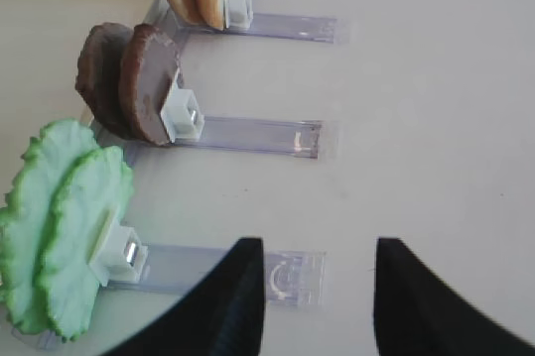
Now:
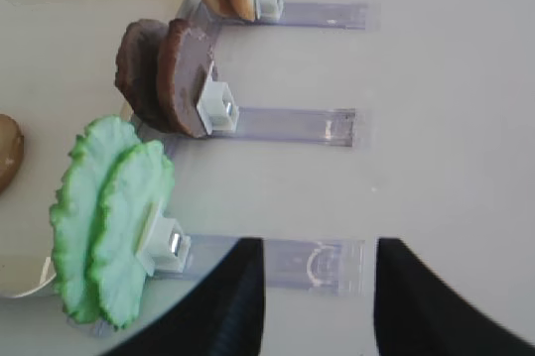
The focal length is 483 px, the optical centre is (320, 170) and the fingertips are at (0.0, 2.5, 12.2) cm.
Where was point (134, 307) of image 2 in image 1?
[85, 319]
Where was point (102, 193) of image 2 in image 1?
[55, 198]
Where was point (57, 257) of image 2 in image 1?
[3, 263]
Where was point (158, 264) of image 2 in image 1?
[112, 274]
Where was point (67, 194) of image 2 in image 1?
[18, 198]
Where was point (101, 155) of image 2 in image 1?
[56, 158]
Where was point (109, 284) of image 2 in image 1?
[59, 293]
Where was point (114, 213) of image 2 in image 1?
[67, 219]
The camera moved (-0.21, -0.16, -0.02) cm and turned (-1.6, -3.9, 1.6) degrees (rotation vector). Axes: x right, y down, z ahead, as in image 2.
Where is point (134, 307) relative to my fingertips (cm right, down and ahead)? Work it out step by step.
In image 1: (85, 319)
Lens distortion: small
Without the rotation = (85, 319) rotated by (1.6, 3.9, -1.6) degrees = (130, 306)
Disparity in x = 130 − 134 = -4 px, too small to triangulate
Depth by eye ≈ 31.1 cm
Right of the camera = (x − centre x) × depth ÷ focal length = (134 − 320) × 31.1 ÷ 483 = -12.0 cm
Down from the camera = (y − centre y) × depth ÷ focal length = (307 − 170) × 31.1 ÷ 483 = 8.8 cm
Offset = (right, down, depth) − fingertips = (-12.0, 8.8, 31.1) − (0.0, 2.5, 12.2) = (-12.0, 6.3, 18.9) cm
Is that point where the fingertips would close? no
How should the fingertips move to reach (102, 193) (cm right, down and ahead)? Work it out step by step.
In image 1: (55, 198)
Lens distortion: small
Without the rotation = (55, 198) rotated by (1.6, 3.9, -1.6) degrees = (97, 190)
Disparity in x = 97 − 102 = -5 px, too small to triangulate
Depth by eye ≈ 26.1 cm
Right of the camera = (x − centre x) × depth ÷ focal length = (102 − 320) × 26.1 ÷ 483 = -11.8 cm
Down from the camera = (y − centre y) × depth ÷ focal length = (193 − 170) × 26.1 ÷ 483 = 1.2 cm
Offset = (right, down, depth) − fingertips = (-11.8, 1.2, 26.1) − (0.0, 2.5, 12.2) = (-11.8, -1.3, 13.9) cm
Is that point where the fingertips would close? no
